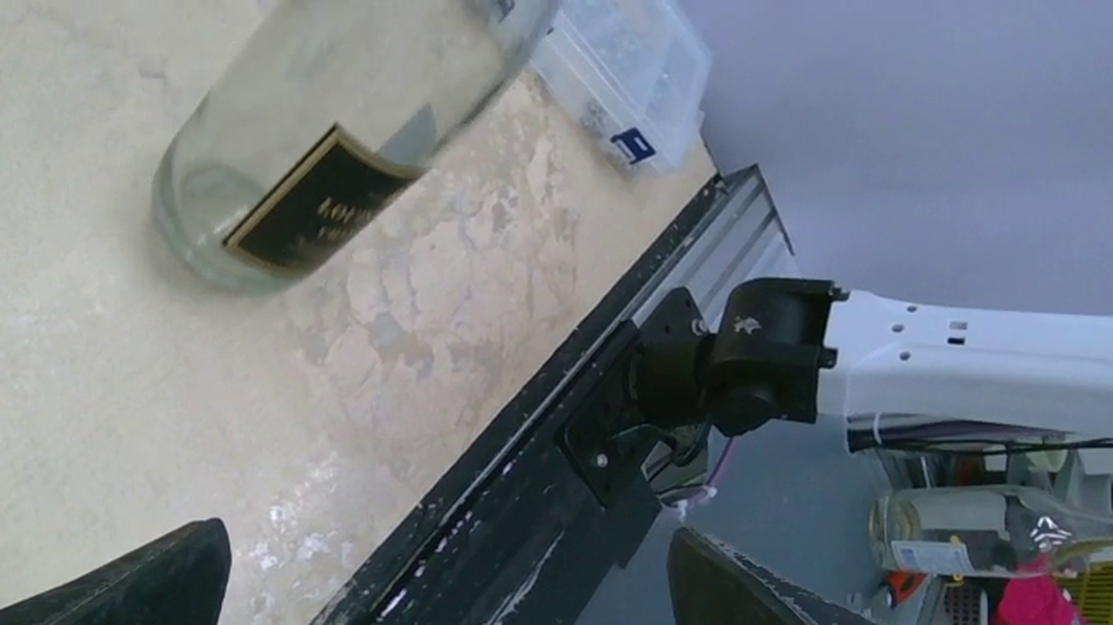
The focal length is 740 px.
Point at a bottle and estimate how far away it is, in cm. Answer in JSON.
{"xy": [967, 531], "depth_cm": 74.9}
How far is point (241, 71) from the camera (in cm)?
28.5
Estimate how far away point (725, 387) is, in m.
0.46
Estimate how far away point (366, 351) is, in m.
0.41
